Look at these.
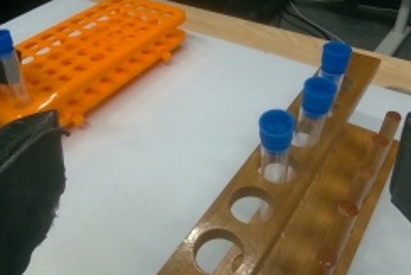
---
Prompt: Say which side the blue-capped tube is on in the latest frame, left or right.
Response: right

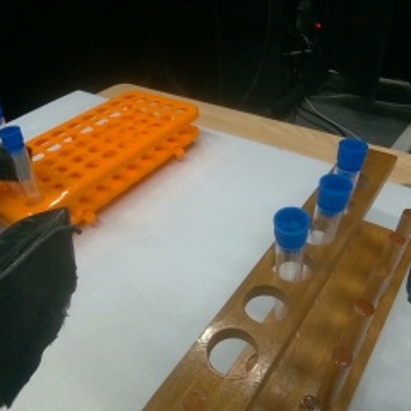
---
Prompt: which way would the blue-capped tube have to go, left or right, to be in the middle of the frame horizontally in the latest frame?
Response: left

